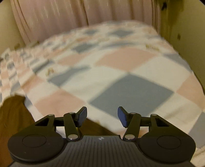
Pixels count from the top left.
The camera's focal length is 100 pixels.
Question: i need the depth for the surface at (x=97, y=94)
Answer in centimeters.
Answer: 24.8 cm

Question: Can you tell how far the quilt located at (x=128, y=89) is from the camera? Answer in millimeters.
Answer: 227 mm

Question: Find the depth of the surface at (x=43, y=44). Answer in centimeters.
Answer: 81.1 cm

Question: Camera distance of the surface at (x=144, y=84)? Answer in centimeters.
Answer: 22.1 cm

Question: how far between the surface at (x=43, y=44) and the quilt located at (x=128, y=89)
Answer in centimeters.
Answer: 103.2 cm

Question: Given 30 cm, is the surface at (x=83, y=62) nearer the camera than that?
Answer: No

